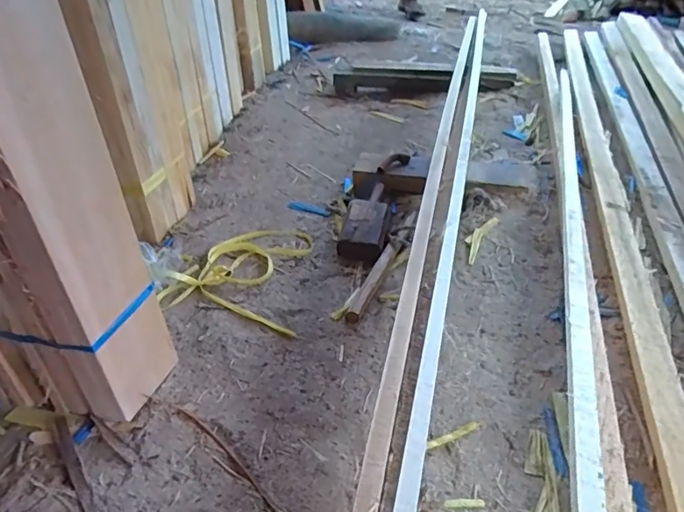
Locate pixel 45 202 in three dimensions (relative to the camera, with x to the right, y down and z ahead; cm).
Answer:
(-41.1, -7.4, 70.4)

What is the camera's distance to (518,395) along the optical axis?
1.03 metres

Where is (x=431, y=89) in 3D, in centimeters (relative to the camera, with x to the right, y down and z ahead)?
(38.0, -70.2, 214.8)

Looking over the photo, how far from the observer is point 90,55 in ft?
3.62

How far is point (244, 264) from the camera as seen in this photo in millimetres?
1374

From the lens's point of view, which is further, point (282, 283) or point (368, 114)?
point (368, 114)

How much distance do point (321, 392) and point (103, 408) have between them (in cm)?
42.6

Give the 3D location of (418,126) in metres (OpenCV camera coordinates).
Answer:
(0.299, -0.505, 1.982)

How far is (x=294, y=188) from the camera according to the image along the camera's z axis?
168.5cm

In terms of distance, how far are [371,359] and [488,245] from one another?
20.71 inches

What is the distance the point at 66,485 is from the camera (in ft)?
2.95

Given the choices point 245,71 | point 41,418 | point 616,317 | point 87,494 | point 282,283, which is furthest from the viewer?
point 245,71

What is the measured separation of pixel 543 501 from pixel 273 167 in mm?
1320

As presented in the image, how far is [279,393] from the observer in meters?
1.04

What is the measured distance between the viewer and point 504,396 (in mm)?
1034

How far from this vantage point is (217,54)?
74.63 inches

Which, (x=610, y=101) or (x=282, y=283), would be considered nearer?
(x=282, y=283)

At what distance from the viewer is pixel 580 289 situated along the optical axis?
86.8 cm

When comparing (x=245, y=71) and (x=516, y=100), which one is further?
(x=245, y=71)

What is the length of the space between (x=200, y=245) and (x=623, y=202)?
1.20 m

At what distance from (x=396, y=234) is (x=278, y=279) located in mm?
356

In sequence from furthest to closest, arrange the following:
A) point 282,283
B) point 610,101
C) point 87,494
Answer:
point 610,101, point 282,283, point 87,494

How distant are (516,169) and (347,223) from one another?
59.6 cm
